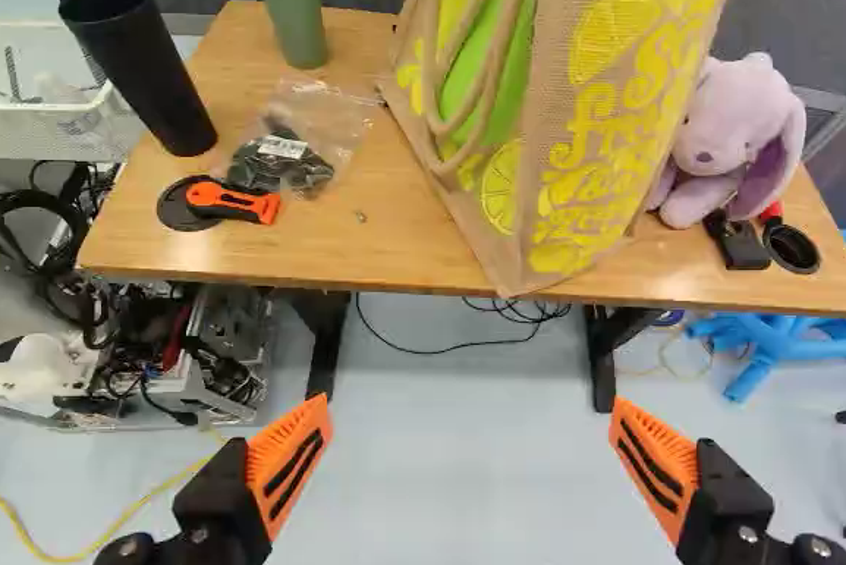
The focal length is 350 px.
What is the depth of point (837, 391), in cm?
123.9
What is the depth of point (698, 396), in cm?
117.2
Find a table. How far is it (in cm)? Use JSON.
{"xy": [371, 238], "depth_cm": 44.1}
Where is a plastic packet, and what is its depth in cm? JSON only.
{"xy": [302, 150], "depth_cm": 44.9}
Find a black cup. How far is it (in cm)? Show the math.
Location: (141, 68)
Opposite edges: (108, 79), (170, 36)
Size in pixels = √((170 - 108)² + (79 - 36)²) = 75 px
True size ≈ 8.1 cm
Depth = focal length · true size / size in pixels = 350 · 8.1 / 75 = 37.8 cm
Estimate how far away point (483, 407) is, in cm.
107.4
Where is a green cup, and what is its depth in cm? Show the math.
Location: (289, 15)
Opposite edges: (272, 19), (319, 11)
Size in pixels = √((319 - 272)² + (19 - 11)²) = 48 px
True size ≈ 7.0 cm
Depth = focal length · true size / size in pixels = 350 · 7.0 / 48 = 51.0 cm
